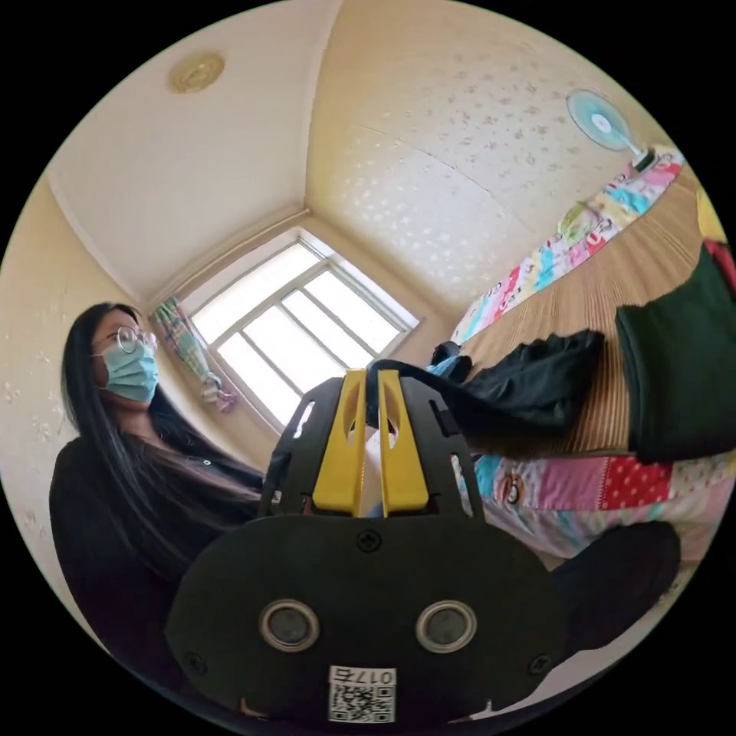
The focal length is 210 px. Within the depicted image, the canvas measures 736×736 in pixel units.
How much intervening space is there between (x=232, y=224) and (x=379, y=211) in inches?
67.32

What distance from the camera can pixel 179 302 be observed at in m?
1.80

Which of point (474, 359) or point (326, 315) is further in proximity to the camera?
point (326, 315)

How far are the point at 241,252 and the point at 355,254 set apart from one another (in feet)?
4.61

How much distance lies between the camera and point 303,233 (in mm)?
2417

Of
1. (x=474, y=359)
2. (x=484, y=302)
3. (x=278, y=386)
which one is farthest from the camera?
(x=278, y=386)

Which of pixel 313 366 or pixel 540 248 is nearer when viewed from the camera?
pixel 540 248

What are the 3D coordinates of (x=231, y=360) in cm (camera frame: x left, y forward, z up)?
(143.3, 202.0, 15.0)

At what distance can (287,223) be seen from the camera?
2333 mm

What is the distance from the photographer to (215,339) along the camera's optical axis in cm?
201.3

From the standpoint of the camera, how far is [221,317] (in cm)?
211.1

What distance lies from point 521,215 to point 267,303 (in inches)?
103.16

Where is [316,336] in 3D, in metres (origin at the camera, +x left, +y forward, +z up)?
(0.551, 2.268, 0.410)

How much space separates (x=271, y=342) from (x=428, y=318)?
1769mm

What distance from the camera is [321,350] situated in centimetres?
225.8

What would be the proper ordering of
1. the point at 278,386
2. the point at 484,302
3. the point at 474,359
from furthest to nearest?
1. the point at 278,386
2. the point at 484,302
3. the point at 474,359

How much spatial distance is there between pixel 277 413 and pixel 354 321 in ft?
4.34

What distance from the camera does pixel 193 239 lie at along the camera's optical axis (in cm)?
160.5

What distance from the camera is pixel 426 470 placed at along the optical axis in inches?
2.63

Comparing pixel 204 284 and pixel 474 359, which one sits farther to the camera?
pixel 204 284

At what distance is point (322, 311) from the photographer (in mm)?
2375

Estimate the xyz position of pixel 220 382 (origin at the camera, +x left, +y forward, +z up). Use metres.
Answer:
(1.356, 1.722, -0.075)

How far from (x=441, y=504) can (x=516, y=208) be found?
1956mm
